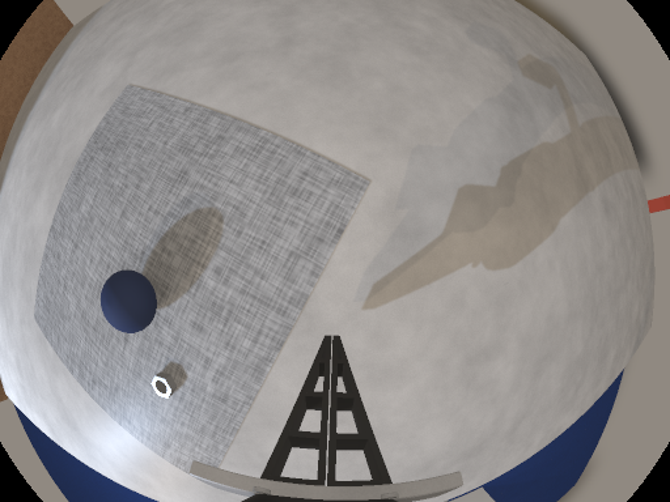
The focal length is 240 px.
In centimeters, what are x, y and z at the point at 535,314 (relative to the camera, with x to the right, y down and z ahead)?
(17.9, 5.6, 15.5)

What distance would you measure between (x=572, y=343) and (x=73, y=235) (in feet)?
1.69

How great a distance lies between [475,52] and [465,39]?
25mm

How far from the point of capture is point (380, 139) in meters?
0.15

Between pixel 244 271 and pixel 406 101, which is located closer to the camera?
pixel 244 271

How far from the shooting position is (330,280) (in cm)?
14.2

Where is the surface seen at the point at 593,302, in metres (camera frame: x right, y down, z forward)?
(0.323, 0.065, 0.168)

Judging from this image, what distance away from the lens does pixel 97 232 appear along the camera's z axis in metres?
0.13

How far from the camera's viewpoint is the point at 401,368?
0.464 ft

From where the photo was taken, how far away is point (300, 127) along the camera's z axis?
14.9cm

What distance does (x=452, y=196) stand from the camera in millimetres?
155

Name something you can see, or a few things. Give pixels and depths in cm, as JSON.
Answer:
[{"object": "ball", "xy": [128, 301], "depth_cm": 9.6}, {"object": "nut", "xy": [161, 387], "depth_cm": 12.0}]

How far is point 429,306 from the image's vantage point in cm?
14.6

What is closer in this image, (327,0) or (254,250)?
(254,250)

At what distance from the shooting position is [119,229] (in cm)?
12.9

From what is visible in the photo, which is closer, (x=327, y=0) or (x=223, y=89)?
(x=223, y=89)

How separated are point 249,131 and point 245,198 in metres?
0.05

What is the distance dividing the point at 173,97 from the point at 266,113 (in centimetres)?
9.3
